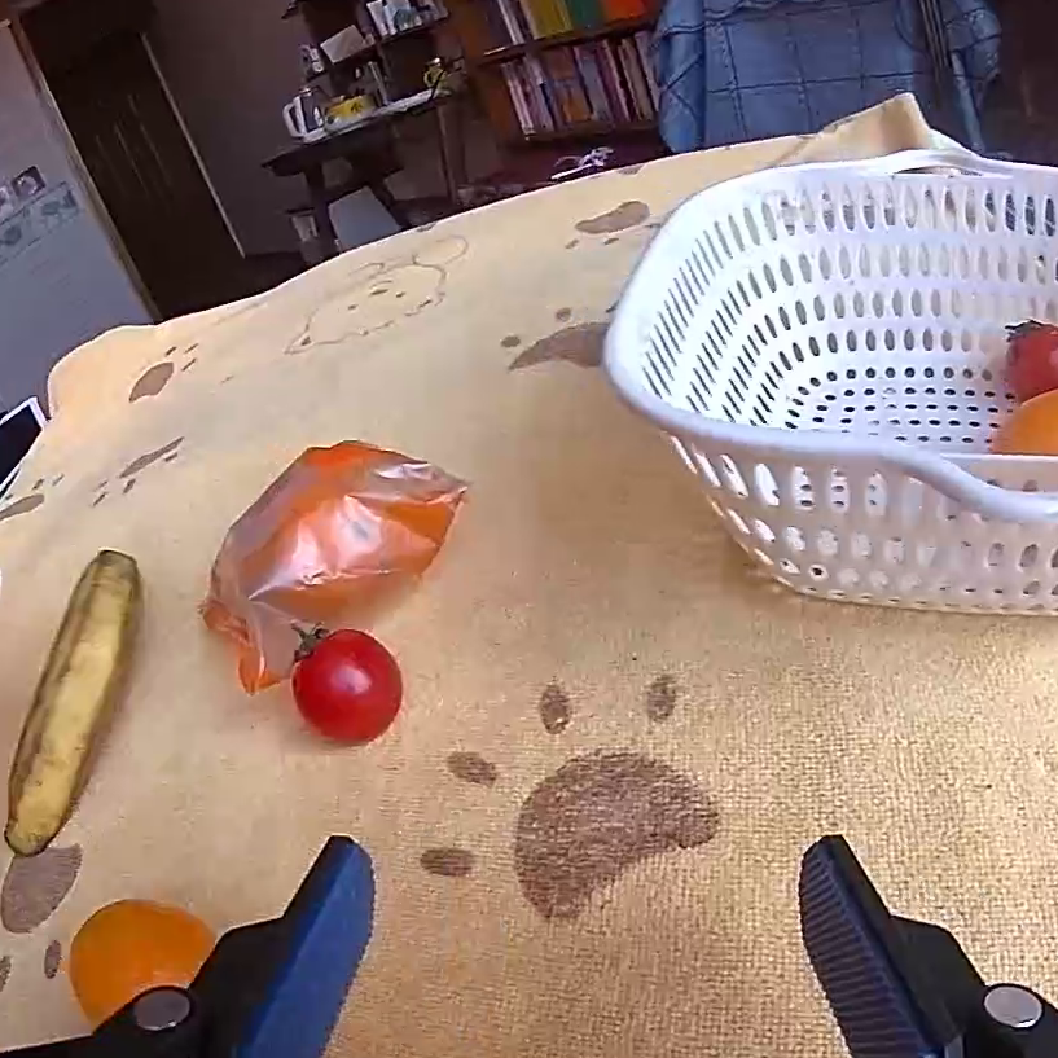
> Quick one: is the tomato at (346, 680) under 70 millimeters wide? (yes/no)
yes
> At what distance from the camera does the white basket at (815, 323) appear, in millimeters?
approximately 244 millimeters
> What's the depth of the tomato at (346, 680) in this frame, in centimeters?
approximately 19.8 centimeters
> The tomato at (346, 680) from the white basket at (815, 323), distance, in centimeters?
approximately 18.7 centimeters
